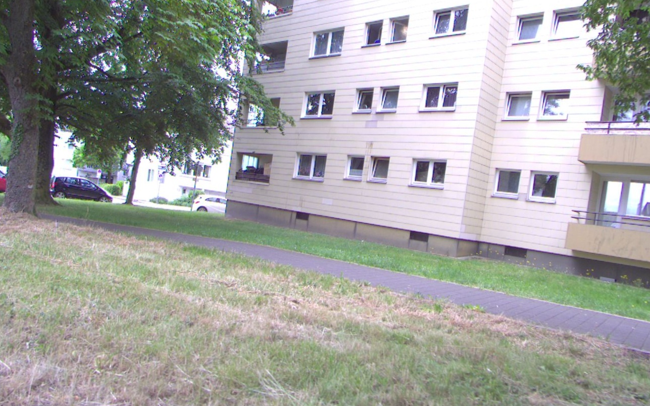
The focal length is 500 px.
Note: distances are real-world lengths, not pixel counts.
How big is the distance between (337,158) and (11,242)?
14.3m

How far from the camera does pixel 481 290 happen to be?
967 cm

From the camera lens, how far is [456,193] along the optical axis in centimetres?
1697

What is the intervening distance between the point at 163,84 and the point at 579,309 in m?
13.9

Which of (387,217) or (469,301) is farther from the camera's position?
(387,217)

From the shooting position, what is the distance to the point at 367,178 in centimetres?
1972

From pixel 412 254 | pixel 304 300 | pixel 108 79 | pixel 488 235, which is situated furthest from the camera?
pixel 108 79

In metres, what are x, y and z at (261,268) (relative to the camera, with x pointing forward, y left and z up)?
(9.14, 1.16, -1.16)

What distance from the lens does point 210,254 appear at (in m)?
9.88

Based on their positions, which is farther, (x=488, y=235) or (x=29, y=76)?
(x=488, y=235)

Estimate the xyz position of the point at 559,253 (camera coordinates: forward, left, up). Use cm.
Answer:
(1587, -761, -157)

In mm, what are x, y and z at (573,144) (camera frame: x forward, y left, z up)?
(15935, -8036, 1810)

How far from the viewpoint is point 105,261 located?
7365 millimetres

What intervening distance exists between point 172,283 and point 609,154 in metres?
13.3

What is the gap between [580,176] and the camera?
15.7 m

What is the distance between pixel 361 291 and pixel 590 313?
4099 mm

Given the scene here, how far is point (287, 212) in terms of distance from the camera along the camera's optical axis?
22.8 metres

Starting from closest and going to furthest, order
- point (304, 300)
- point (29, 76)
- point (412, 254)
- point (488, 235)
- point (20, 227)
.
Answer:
point (304, 300), point (20, 227), point (29, 76), point (412, 254), point (488, 235)

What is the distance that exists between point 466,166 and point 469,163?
0.14 metres

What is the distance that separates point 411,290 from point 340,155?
1330 cm

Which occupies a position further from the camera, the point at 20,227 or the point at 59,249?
the point at 20,227

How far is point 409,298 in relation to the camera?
7.71 meters

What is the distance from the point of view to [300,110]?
22804 mm
